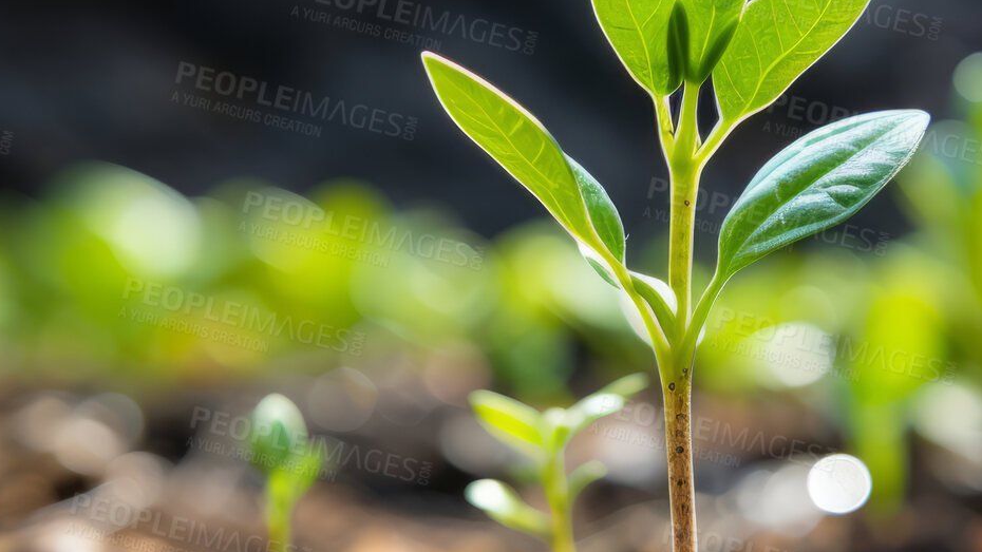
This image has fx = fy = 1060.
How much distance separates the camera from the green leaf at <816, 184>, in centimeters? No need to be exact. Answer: About 13 cm
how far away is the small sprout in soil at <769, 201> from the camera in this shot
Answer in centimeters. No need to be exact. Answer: About 13 cm
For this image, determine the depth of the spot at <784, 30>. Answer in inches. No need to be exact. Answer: About 5 in
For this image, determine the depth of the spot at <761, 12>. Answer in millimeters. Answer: About 132 mm
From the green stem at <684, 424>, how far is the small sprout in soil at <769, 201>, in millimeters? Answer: About 30 mm
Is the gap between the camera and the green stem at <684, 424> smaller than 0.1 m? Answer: No
